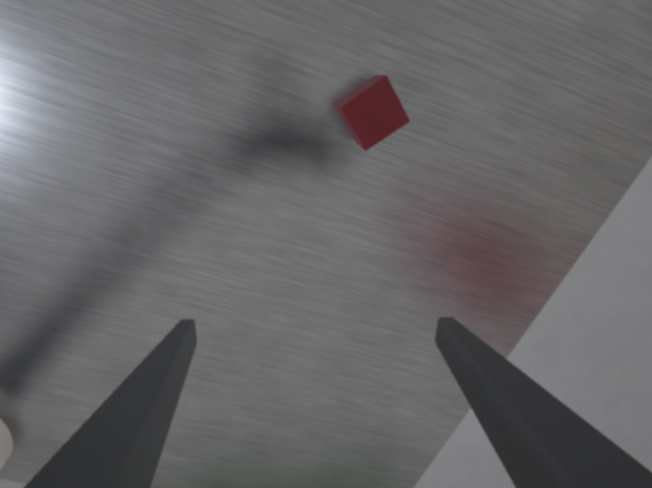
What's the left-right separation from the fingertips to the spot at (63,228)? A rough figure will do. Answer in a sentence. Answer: The left/right displacement of the spot at (63,228) relative to the tool tip is 16 cm left.
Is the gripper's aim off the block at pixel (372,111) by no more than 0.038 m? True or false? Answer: False.
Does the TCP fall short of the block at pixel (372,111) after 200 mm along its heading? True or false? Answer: False.
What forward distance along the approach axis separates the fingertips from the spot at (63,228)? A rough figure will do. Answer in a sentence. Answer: The remaining forward travel before the fingers are even with the spot at (63,228) is 13 cm.
